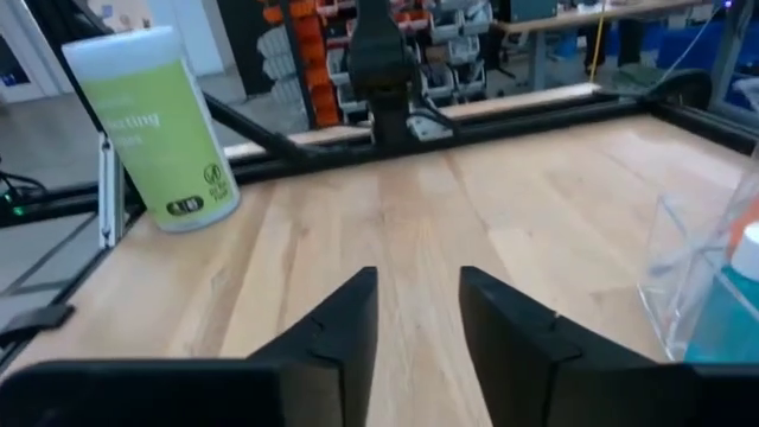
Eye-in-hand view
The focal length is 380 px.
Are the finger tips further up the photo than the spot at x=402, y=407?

yes

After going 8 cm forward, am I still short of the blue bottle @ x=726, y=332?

no

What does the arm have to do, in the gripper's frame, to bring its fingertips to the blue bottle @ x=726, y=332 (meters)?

right: 0.16 m, down: 0.07 m, forward: 0.06 m

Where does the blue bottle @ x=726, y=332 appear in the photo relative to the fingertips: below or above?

below

